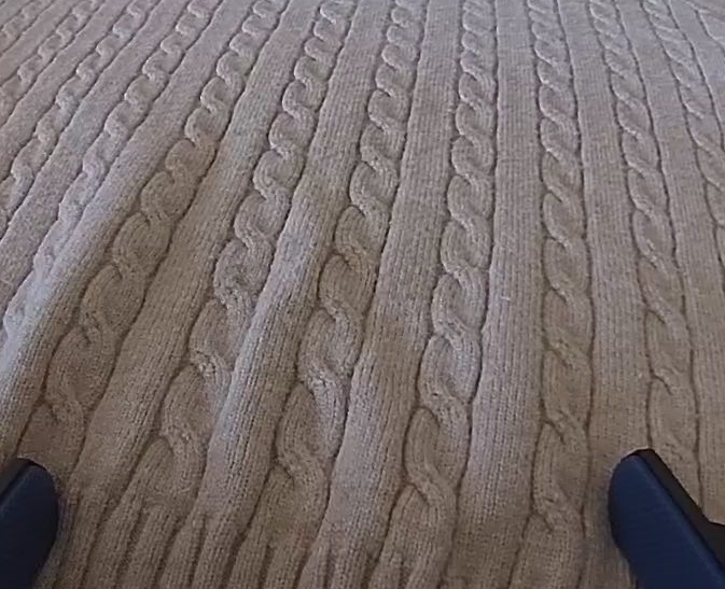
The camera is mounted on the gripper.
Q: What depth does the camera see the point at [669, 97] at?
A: 198 millimetres
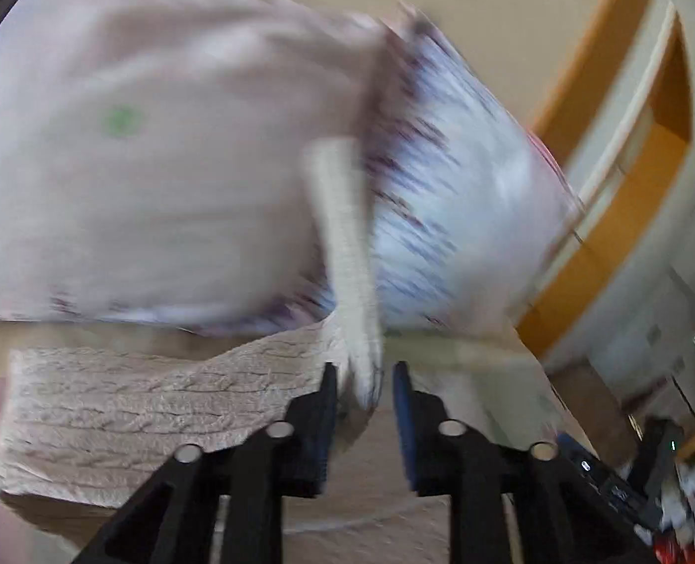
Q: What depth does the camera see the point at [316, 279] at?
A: 272 millimetres
